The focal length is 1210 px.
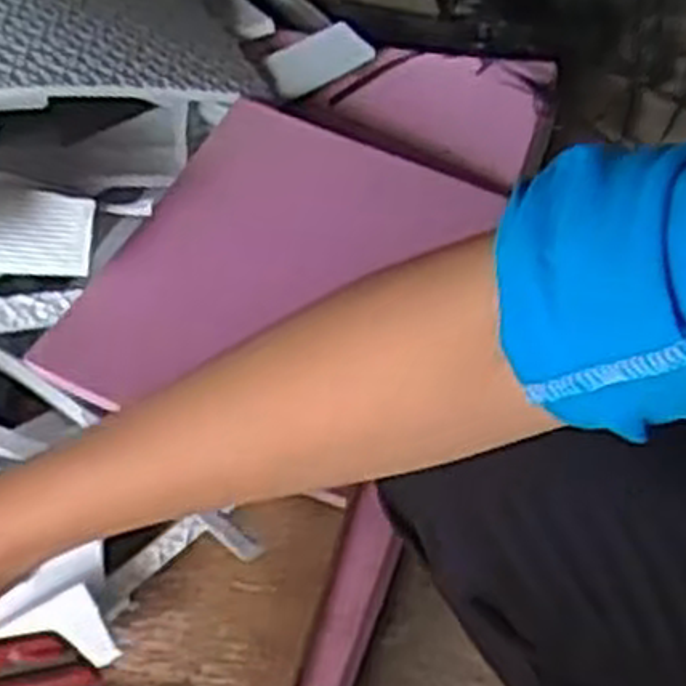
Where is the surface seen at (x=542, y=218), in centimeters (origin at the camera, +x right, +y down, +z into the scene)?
(5.6, -3.5, 33.5)

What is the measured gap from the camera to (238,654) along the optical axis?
27.34 inches

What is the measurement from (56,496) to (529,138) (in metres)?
0.602

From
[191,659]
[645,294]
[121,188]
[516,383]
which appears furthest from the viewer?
[121,188]

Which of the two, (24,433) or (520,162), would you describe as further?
(520,162)

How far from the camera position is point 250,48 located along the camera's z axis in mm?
975

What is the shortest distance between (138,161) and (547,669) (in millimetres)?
555

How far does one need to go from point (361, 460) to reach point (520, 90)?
0.601 meters

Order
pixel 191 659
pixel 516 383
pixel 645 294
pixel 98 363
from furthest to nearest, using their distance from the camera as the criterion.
pixel 98 363
pixel 191 659
pixel 516 383
pixel 645 294

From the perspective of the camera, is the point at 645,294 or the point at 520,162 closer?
the point at 645,294

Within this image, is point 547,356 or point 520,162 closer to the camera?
point 547,356

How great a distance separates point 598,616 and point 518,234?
16.4 cm

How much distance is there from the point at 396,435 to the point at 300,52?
65.3cm

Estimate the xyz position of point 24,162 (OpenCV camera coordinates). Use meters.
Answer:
(-0.216, -0.123, 0.863)

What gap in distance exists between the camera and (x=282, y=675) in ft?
2.249

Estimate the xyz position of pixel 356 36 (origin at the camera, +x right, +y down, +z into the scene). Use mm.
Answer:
(12, -245, 979)

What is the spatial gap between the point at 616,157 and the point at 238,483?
0.162 m

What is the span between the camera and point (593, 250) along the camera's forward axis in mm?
321

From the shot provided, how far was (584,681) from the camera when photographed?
460 mm

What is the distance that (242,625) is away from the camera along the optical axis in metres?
0.706

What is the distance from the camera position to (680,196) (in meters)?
0.307

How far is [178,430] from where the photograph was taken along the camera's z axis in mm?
397

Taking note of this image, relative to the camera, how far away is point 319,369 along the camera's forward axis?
378 millimetres
